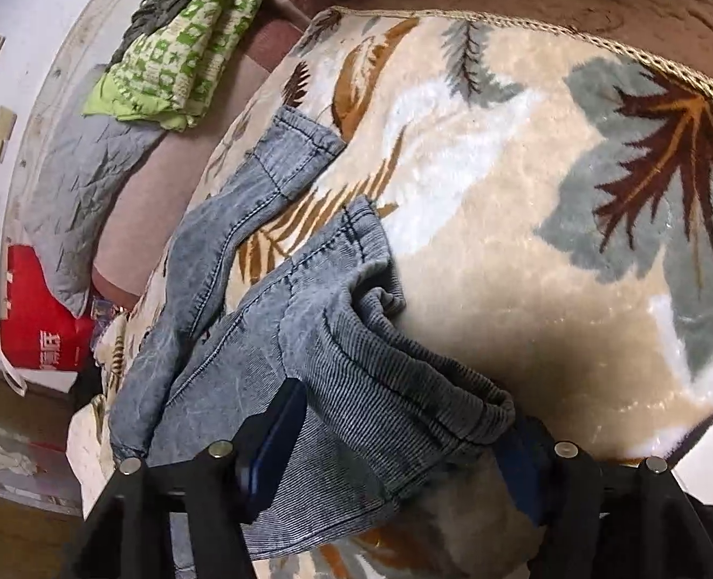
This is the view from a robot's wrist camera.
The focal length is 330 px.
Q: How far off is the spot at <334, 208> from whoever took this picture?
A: 21.4 cm.
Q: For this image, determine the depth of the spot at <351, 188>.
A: It's 20.8 cm away.
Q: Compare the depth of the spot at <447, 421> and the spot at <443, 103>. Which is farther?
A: The spot at <443, 103>, it's more distant.
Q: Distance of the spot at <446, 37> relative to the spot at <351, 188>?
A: approx 14.5 cm
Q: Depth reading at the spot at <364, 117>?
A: It's about 22.7 cm away.
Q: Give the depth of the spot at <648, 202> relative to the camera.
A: Maybe 8.1 cm.
